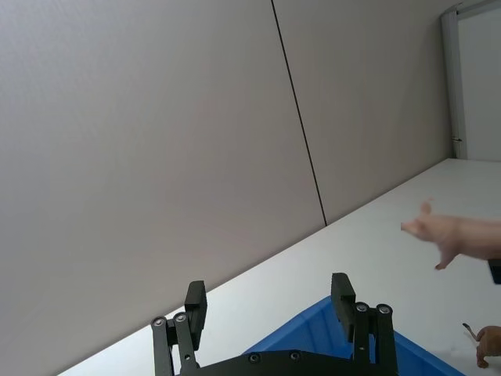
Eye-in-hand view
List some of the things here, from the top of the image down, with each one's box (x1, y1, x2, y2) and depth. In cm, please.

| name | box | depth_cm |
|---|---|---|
| whiteboard | [442, 0, 501, 161] | 69.2 |
| blue plastic bin | [245, 297, 464, 376] | 35.3 |

